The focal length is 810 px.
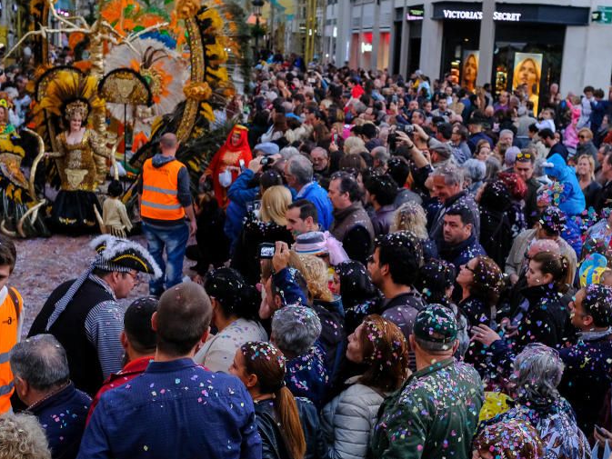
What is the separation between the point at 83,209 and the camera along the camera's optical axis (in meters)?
10.9

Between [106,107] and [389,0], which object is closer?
[106,107]

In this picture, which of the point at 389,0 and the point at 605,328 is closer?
the point at 605,328

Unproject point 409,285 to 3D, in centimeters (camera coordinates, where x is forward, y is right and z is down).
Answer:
(473, 61, 33)

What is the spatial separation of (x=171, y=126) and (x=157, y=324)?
9.02 meters

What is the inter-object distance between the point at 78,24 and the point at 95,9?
1273 mm

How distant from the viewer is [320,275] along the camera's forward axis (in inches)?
186

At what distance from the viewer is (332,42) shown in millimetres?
51384

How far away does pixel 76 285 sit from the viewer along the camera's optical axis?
445 cm

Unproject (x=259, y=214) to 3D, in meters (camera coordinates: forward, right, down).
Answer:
(6.80, -0.38, -0.13)

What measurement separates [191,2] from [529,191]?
5966mm

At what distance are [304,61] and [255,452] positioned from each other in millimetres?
33365

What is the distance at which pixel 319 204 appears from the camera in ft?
22.9

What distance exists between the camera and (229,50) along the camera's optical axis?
12253 mm

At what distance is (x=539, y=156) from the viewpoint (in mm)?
9618

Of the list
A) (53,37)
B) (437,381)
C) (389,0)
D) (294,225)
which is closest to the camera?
(437,381)

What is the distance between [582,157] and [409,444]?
6.28 meters

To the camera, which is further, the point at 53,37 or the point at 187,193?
the point at 53,37

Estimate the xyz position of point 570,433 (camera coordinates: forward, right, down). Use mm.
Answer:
(3487, 1159, 893)

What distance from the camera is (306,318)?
152 inches

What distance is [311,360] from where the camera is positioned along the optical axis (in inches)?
154

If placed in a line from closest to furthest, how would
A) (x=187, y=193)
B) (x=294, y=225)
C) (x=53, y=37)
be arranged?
1. (x=294, y=225)
2. (x=187, y=193)
3. (x=53, y=37)

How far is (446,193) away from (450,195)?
45mm
